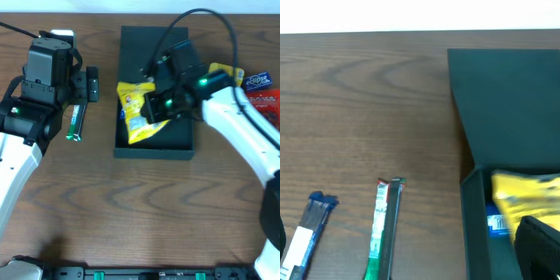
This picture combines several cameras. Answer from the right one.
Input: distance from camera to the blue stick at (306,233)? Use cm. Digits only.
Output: 31.0
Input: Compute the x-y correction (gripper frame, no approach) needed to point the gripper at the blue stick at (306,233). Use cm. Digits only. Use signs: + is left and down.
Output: 11.2, 16.7
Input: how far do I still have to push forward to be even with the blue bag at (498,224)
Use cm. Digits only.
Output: 15.1
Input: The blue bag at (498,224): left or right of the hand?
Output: right
